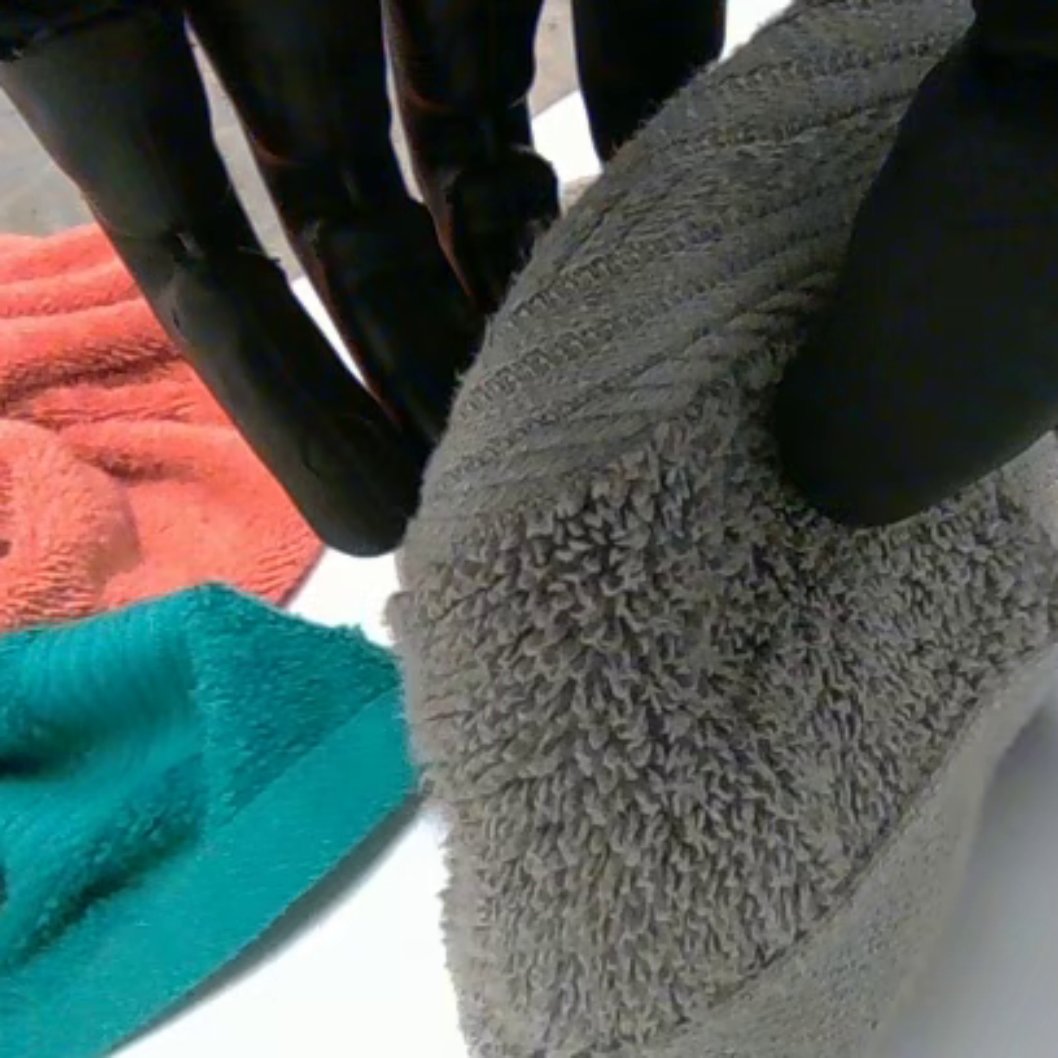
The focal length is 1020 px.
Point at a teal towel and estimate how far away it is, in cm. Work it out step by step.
Location: (68, 779)
Endpoints: (20, 633), (118, 1044)
Apparent size = √((118 - 20)² + (1044 - 633)²) = 423 px
Real size ≈ 8.5 cm
Depth = focal length × real size / apparent size = 1020 × 8.5 / 423 = 20.5 cm
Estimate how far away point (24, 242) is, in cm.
41.1
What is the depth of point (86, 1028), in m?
0.19
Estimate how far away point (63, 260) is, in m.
0.32
